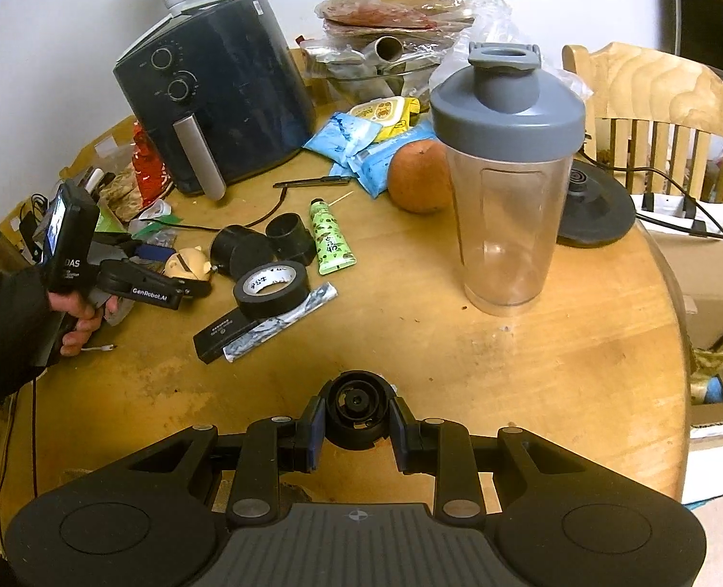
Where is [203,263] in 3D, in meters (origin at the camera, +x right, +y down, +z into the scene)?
(-0.175, -0.036, 0.373)

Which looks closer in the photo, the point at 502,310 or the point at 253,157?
the point at 502,310

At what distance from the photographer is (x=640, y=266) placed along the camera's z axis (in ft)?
0.883

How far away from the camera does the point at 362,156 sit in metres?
0.425

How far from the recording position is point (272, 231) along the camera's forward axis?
0.356m

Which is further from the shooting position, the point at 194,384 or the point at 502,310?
the point at 194,384

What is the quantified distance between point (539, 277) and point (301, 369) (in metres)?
0.205

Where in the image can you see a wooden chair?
[659,97]

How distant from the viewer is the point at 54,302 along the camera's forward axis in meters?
0.251

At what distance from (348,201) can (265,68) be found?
0.242 meters

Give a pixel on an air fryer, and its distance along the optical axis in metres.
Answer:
(226, 91), 0.416 metres

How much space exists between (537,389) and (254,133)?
1.589ft

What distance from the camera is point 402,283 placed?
12.77 inches

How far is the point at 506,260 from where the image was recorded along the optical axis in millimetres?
230

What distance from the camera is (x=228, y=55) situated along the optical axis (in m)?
0.381

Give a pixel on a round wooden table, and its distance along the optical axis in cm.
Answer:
(527,368), 24.5 cm

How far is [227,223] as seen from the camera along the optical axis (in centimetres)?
47.1

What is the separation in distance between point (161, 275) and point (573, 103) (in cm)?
35.7

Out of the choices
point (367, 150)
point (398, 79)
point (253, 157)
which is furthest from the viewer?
point (253, 157)

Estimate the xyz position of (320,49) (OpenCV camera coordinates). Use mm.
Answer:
(-58, -356, 431)
